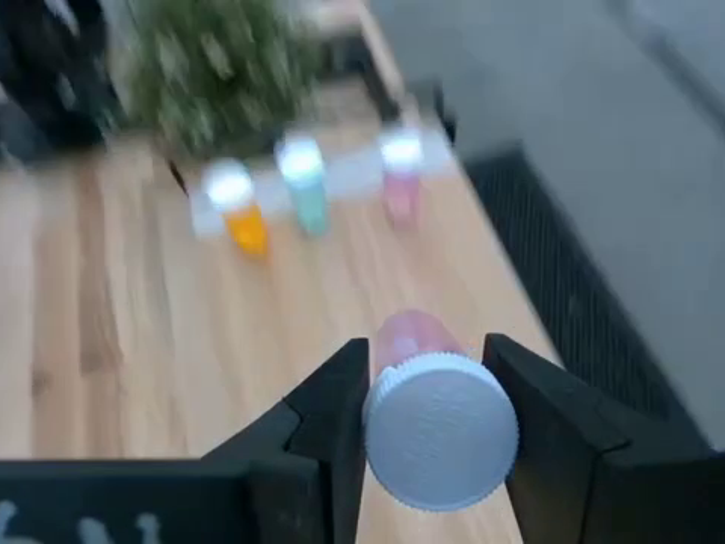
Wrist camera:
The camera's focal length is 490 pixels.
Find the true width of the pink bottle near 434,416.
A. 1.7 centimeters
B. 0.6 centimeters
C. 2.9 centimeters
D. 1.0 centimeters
C
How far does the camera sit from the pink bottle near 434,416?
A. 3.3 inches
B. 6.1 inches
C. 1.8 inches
A
